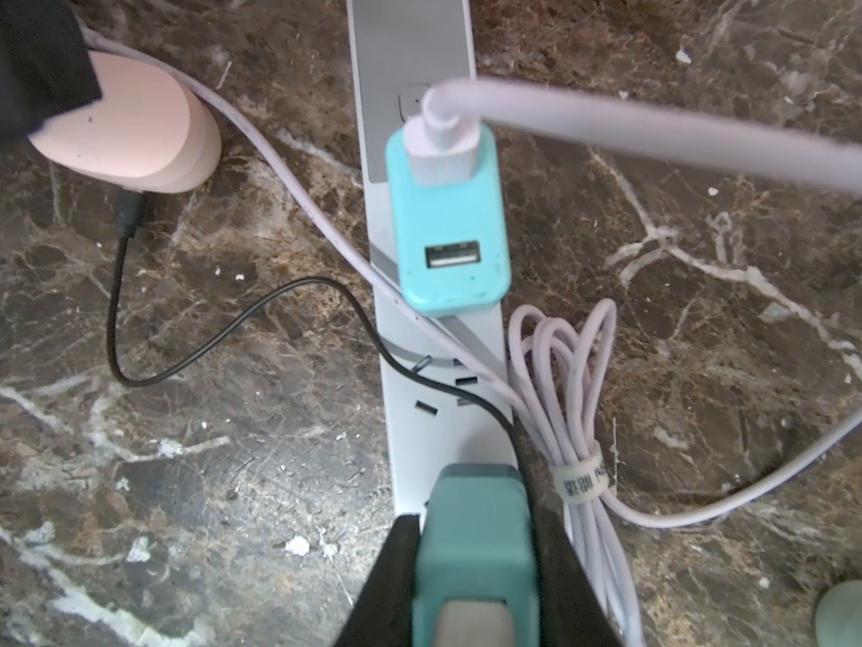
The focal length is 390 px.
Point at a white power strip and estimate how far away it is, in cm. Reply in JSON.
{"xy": [408, 27], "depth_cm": 13.8}
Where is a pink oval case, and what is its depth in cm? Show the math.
Pixel: (126, 129)
Edge pixels: (112, 182), (152, 65)
Span in pixels = √((152 - 112)² + (182 - 65)²) = 124 px
Real span ≈ 4.2 cm
Depth = focal length × real span / span in pixels = 390 × 4.2 / 124 = 13.2 cm
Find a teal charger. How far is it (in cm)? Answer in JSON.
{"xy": [474, 568], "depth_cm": 7.8}
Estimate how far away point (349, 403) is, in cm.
16.1
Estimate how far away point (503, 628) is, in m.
0.071
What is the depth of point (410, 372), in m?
0.131
